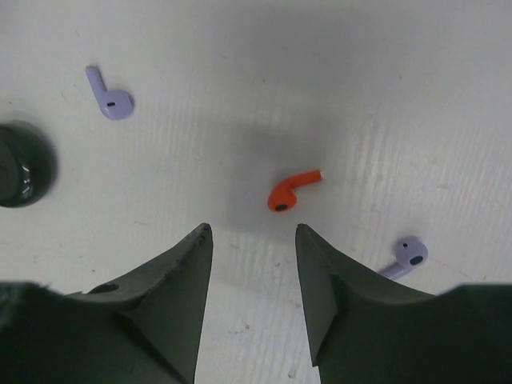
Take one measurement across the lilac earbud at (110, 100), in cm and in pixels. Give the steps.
Physical size ≈ 2.8 cm
Endpoints: (89, 82), (129, 115)
Size in the image = sqrt((129 - 89)^2 + (115 - 82)^2) = 52 px
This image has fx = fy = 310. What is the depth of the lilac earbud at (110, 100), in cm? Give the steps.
Distance = focal length * physical size / size in the image = 310 * 2.8 / 52 = 16.7 cm
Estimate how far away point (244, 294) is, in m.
0.188
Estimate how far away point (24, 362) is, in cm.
3.4
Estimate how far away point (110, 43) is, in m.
0.165
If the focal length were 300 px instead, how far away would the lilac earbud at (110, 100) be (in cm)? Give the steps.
Distance = focal length * physical size / size in the image = 300 * 2.8 / 52 = 16.2 cm
